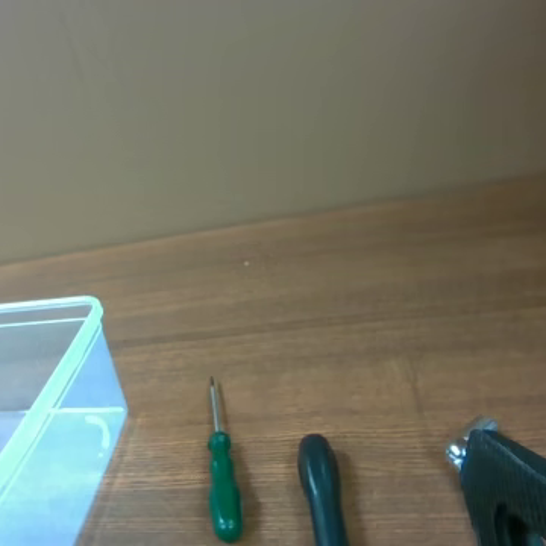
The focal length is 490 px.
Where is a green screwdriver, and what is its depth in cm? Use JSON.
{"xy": [225, 493], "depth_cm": 28.1}
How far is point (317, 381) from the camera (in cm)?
36.5
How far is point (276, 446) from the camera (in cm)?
32.1
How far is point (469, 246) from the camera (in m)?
0.483
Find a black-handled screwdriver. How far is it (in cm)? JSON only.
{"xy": [316, 455], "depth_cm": 28.8}
